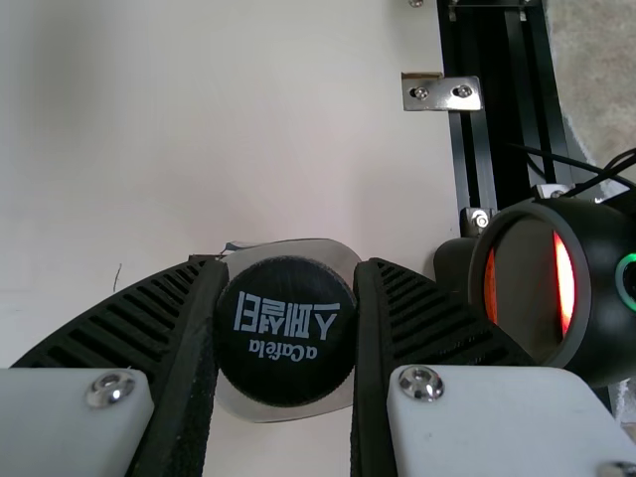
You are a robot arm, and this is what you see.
Question: Roughly how far is the round-capped coffee bottle at column 286, row 333 from the surface at column 147, row 27 in the actual scene? Round it.
Answer: about 36 centimeters

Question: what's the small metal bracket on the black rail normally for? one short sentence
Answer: It's for fastening parts together with screws.

Question: Find the distance between the surface at column 180, row 229 and the camera. Round it.
Answer: about 31 centimeters

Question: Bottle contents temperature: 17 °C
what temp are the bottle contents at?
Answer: 17 °C

Question: how far is the surface at column 481, row 360 from the surface at column 600, row 57 in real life
Round it.
Answer: about 135 centimeters

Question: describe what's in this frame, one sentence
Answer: A two-fingered gripper with ribbed black fingers is around a bottle with a round black cap above a plain white surface, with a black cylindrical device lit red inside off to the right.

Question: Of the two, the round-capped coffee bottle at column 286, row 333 and the surface at column 170, row 380, which one is farther back?
Answer: the round-capped coffee bottle at column 286, row 333

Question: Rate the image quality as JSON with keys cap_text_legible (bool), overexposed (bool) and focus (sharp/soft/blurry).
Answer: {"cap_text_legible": true, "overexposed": false, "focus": "soft"}

